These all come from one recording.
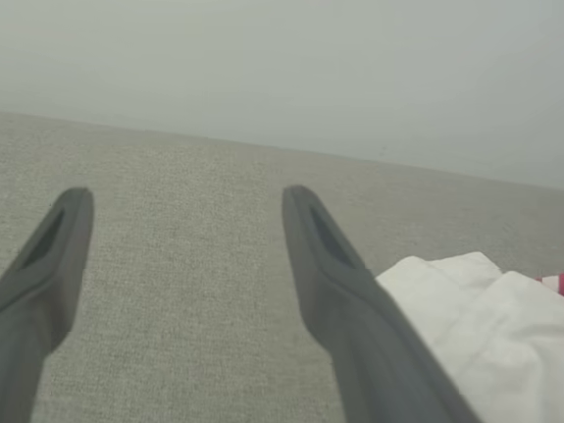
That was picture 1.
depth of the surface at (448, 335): 10.6 in
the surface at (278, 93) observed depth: 24.2 in
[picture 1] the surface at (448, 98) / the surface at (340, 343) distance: 24.8 in
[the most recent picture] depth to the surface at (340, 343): 3.1 in
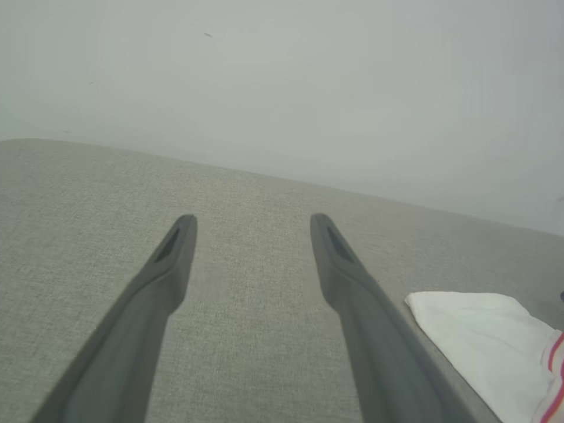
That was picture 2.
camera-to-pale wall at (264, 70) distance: 19.6 in
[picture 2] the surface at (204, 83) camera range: 19.8 in
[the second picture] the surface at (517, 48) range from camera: 19.7 in
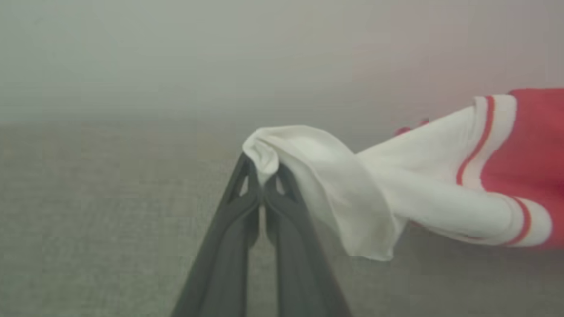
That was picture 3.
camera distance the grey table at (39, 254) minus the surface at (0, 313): 0.9 in
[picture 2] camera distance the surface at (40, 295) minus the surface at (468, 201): -18.9 in
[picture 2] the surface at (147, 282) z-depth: 2.8 in
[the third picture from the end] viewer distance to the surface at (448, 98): 25.6 in
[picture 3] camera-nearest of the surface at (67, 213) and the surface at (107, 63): The surface at (67, 213)
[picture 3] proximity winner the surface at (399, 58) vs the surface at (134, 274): The surface at (134, 274)
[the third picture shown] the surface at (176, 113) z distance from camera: 15.1 in
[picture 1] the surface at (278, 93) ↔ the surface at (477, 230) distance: 12.0 in
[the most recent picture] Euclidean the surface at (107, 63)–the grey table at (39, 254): 10.2 in
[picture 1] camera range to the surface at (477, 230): 16.3 in
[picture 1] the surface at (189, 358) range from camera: 9.6 in
